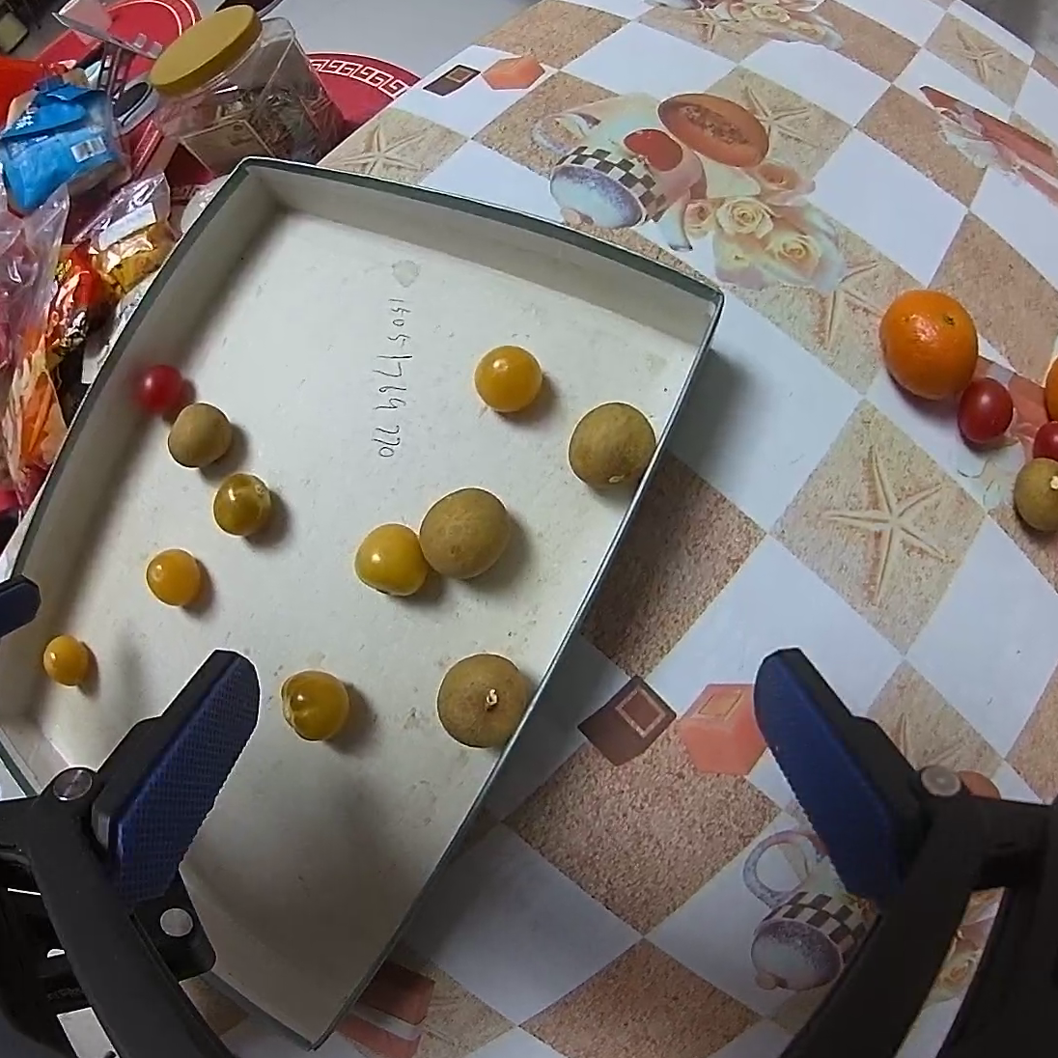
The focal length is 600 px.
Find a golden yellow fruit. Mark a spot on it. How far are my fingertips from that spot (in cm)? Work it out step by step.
Where the fingertips would meet: pixel (510, 650), depth ≈ 12.9 cm
Golden yellow fruit: pixel (387, 562), depth ≈ 17.4 cm
Forward = object depth - fingertip depth = 17.4 - 12.9 = 4.5 cm
Right of the fingertips ≈ -3.6 cm
Down from the fingertips ≈ -1.4 cm
Distance = √(forward² + right² + down²) = √(4.5² + (-3.6)² + (-1.4)²) = 5.9 cm
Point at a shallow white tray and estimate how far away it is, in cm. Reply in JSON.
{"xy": [286, 305], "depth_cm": 22.7}
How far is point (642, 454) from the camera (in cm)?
16.8
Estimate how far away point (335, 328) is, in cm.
21.9
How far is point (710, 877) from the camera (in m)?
0.154
